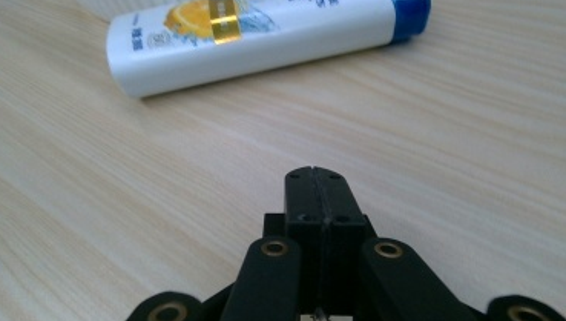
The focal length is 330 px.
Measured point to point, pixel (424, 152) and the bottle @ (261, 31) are 10.1cm apart.
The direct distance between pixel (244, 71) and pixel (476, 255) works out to 14.3cm.
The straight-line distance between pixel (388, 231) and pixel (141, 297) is 10.7cm.
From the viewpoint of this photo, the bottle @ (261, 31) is 17.3cm away.
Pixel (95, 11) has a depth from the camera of 22.4cm.
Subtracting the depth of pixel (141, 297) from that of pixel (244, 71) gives 5.1cm.
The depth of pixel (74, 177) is 17.1cm.
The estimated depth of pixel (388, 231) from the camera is 14.1cm.
